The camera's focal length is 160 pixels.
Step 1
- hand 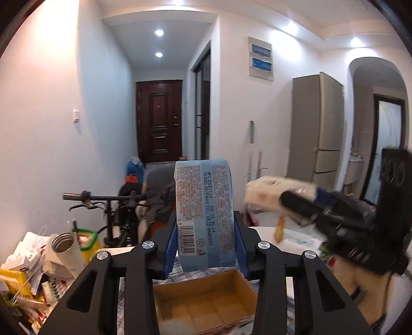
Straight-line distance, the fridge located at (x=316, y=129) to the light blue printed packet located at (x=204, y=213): 1.7 meters.
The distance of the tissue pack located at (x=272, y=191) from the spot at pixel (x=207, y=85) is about 2.3 meters.
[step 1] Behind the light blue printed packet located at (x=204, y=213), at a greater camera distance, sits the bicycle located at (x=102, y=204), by 0.5 meters.
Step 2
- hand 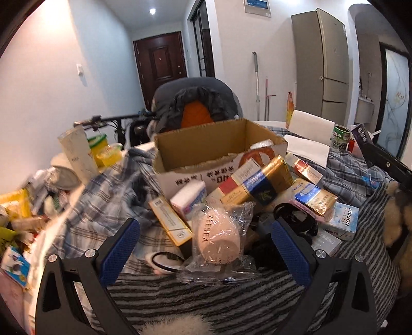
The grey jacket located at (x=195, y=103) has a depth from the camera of 0.7 meters.
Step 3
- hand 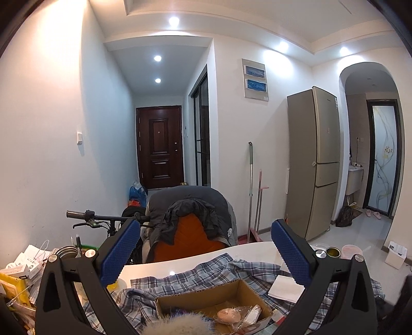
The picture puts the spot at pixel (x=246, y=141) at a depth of 1.6 meters.
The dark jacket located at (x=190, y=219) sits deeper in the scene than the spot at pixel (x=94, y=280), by 0.7 meters.
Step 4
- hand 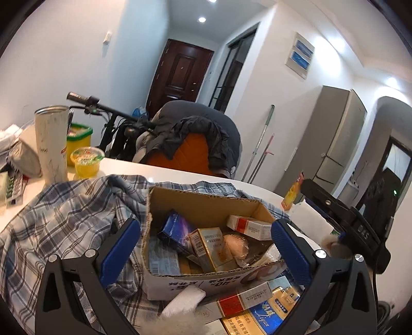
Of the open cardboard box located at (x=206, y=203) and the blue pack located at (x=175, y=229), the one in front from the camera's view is the blue pack.
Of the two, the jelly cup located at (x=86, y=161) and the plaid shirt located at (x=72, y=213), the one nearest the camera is the plaid shirt.
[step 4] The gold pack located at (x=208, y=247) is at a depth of 0.2 meters.
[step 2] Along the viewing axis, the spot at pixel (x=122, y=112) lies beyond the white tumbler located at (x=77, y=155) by 1.6 meters.
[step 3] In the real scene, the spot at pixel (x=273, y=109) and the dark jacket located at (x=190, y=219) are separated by 1.6 meters, point to point.
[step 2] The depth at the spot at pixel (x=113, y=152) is 0.4 meters.
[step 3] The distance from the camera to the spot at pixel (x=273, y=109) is 1.6 meters.
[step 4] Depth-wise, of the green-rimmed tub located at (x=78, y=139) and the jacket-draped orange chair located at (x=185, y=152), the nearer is the green-rimmed tub.
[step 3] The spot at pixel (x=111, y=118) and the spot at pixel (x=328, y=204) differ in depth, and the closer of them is the spot at pixel (x=328, y=204).
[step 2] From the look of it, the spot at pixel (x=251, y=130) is 0.3 meters from the camera.
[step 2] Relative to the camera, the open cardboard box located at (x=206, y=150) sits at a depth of 0.3 meters.
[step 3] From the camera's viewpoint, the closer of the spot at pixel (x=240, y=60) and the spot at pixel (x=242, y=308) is the spot at pixel (x=242, y=308).
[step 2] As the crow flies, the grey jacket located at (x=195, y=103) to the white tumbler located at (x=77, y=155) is 0.6 meters.
